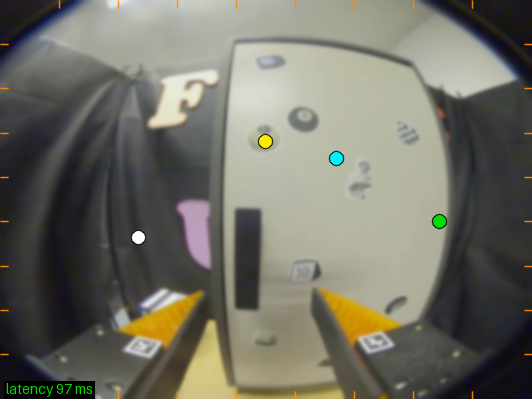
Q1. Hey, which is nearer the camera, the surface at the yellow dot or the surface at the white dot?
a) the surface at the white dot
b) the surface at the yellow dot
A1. b

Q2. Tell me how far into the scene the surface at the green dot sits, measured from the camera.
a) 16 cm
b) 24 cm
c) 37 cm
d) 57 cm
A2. b

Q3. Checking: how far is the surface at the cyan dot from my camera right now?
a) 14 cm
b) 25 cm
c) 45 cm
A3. b

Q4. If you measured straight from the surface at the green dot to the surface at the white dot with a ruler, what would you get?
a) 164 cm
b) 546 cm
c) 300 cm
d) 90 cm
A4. d

